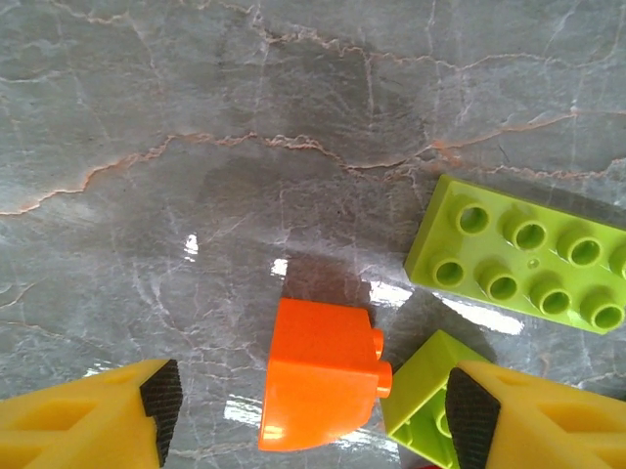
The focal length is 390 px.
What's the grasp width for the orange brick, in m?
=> 0.033 m or so.
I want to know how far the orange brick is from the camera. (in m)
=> Approximately 0.100 m.
